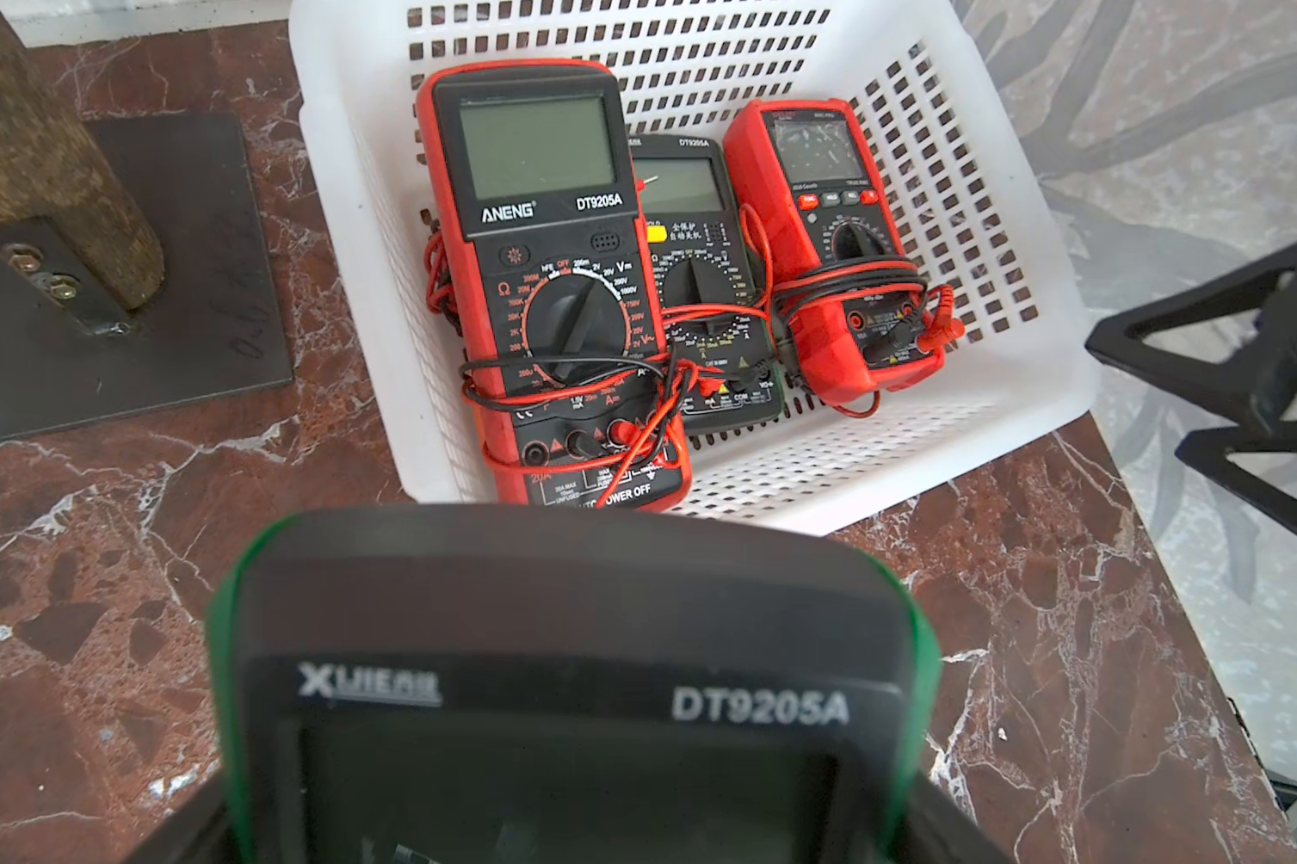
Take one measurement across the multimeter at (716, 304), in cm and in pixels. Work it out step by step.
Physical span ≈ 17.1 cm
Opposite edges: (684, 136), (740, 426)
Apparent span = √((740 - 684)² + (426 - 136)²) = 295 px
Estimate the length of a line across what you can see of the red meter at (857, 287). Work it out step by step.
Physical span ≈ 17.2 cm
Opposite edges: (774, 102), (902, 388)
Apparent span = √((902 - 774)² + (388 - 102)²) = 313 px
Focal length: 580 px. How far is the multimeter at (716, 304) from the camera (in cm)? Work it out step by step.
Distance = focal length × physical span / apparent span = 580 × 17.1 / 295 = 33.6 cm
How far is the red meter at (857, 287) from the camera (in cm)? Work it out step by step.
Distance = focal length × physical span / apparent span = 580 × 17.2 / 313 = 31.9 cm
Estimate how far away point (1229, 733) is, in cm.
41.2
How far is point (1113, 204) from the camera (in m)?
0.451
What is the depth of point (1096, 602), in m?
0.404
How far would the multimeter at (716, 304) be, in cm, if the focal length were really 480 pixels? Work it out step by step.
Distance = focal length × physical span / apparent span = 480 × 17.1 / 295 = 27.8 cm
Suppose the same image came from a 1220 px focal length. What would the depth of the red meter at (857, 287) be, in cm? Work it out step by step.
Distance = focal length × physical span / apparent span = 1220 × 17.2 / 313 = 67.0 cm
